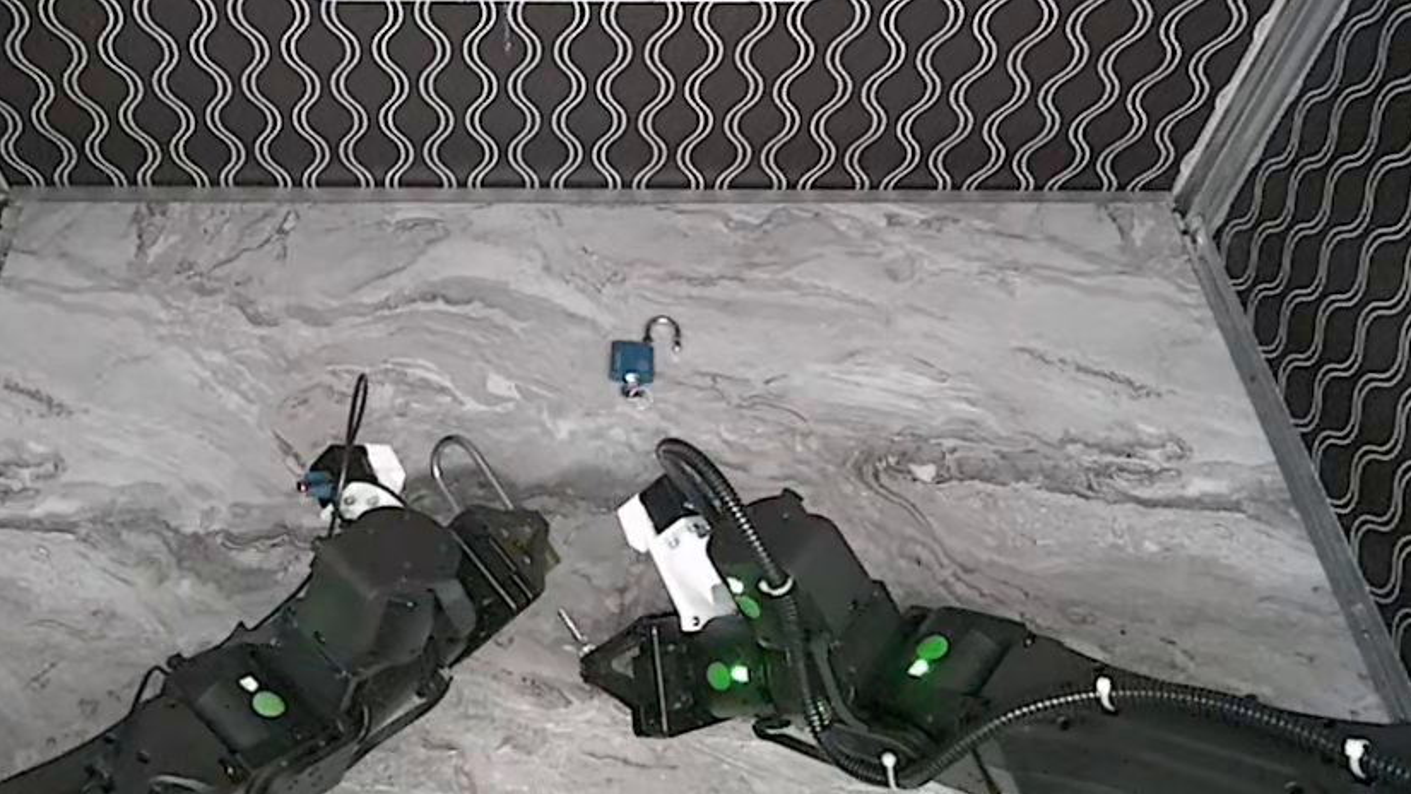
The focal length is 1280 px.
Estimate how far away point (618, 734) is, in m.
0.91
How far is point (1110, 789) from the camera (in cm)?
54.2
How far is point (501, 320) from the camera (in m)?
1.14
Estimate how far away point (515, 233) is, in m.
1.21
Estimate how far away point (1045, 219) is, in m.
1.21
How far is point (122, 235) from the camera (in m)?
1.21
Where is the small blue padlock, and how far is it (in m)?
(631, 365), 1.090 m
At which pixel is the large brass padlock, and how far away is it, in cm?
(433, 481), 105.7 cm
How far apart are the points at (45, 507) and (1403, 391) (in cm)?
105.8
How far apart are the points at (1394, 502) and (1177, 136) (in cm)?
39.5
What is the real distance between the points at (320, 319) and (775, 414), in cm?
40.7
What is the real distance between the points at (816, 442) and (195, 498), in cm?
50.8
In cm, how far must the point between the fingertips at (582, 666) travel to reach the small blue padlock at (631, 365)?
33.5
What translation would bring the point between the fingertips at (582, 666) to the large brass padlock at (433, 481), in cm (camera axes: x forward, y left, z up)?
24.1, 11.3, 9.0
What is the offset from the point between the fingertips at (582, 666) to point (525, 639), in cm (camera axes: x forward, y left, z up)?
12.0, 3.6, -1.1
